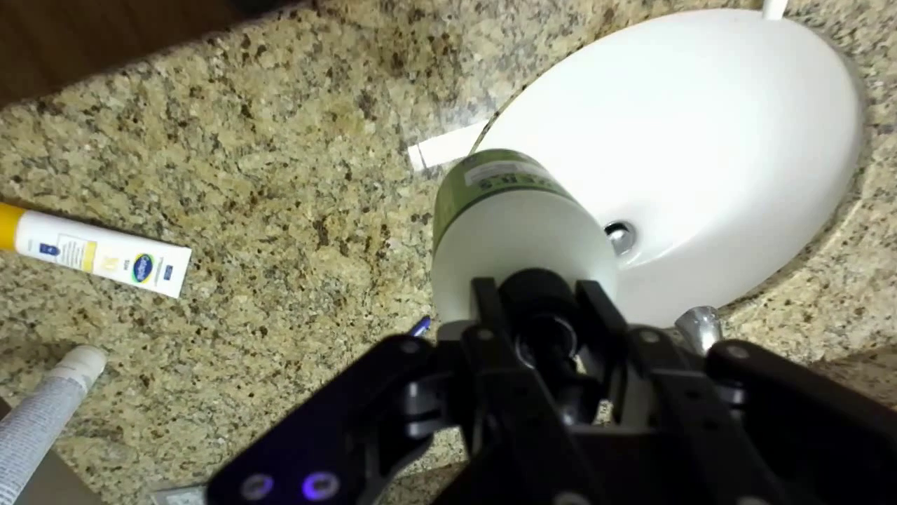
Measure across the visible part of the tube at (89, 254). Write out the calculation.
Physical span ≈ 4.4 cm
Opposite edges: (85, 271), (96, 226)
Span in pixels = √((96 - 85)² + (271 - 226)²) = 46 px
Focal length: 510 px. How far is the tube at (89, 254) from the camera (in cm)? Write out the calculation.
Depth = focal length · physical span / span in pixels = 510 · 4.4 / 46 = 48.8 cm
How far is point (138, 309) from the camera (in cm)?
53.0
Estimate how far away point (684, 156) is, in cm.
50.4
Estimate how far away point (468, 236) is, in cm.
18.0
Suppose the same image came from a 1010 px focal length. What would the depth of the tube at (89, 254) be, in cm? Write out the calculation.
Depth = focal length · physical span / span in pixels = 1010 · 4.4 / 46 = 96.6 cm
